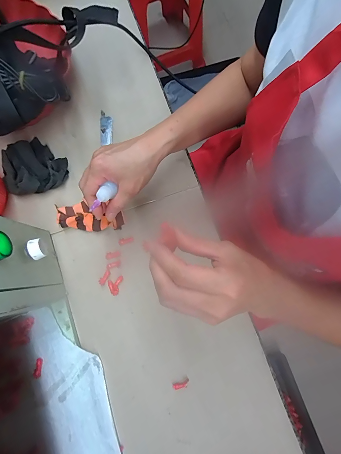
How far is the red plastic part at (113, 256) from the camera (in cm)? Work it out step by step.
Endpoints: (105, 257), (120, 253)
Physical size ~ 2.3 cm
Apparent size = sqrt((120 - 105)**2 + (257 - 253)**2) = 16 px
Focal length ~ 250 px
Distance = focal length * physical size / apparent size = 250 * 2.3 / 16 = 35.9 cm
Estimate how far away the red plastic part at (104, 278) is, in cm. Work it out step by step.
Endpoints: (109, 270), (100, 285)
Physical size ~ 2.6 cm
Apparent size = sqrt((109 - 100)**2 + (285 - 270)**2) = 17 px
Distance = focal length * physical size / apparent size = 250 * 2.6 / 17 = 38.2 cm
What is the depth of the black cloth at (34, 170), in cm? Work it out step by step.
Endpoints: (2, 166), (68, 166)
Physical size ~ 10.5 cm
Apparent size = 68 - 2 = 66 px
Distance = focal length * physical size / apparent size = 250 * 10.5 / 66 = 39.8 cm
